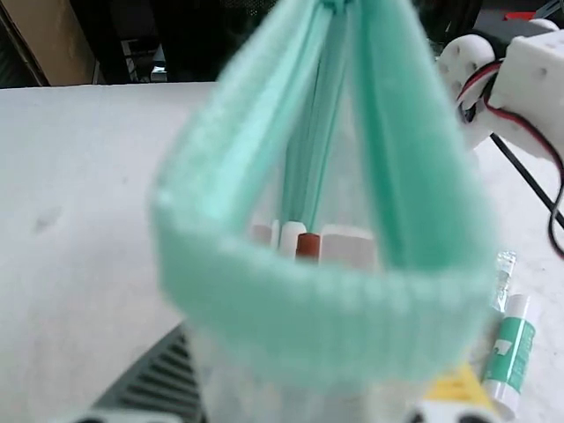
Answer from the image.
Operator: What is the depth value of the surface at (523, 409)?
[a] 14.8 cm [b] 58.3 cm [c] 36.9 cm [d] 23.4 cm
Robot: d
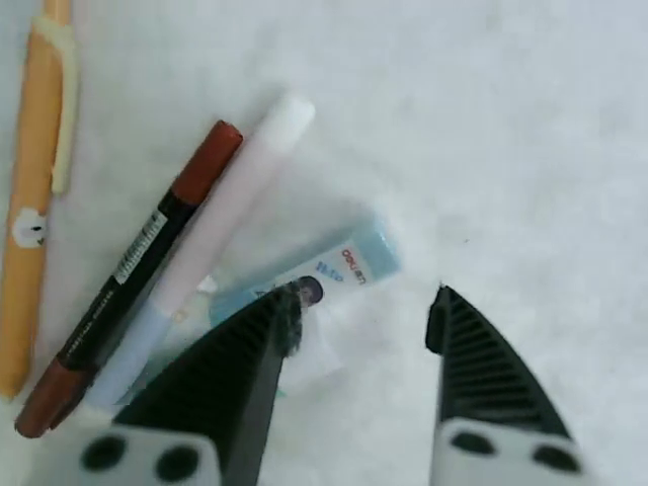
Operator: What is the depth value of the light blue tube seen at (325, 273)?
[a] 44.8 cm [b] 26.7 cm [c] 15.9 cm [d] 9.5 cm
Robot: c
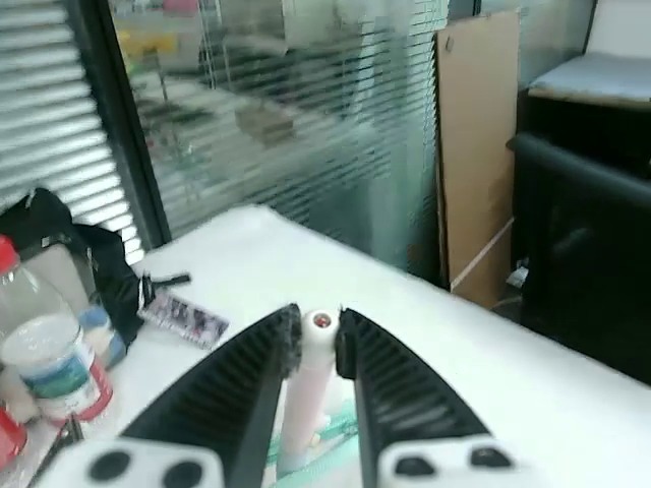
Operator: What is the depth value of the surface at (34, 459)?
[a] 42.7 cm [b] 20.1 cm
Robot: a
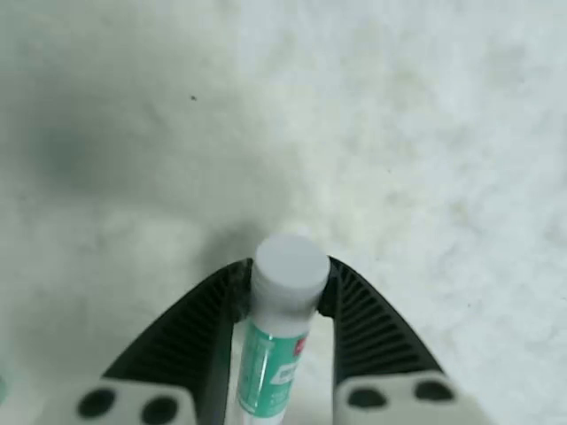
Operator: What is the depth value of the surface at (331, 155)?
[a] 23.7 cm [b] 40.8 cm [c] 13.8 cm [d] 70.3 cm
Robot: c
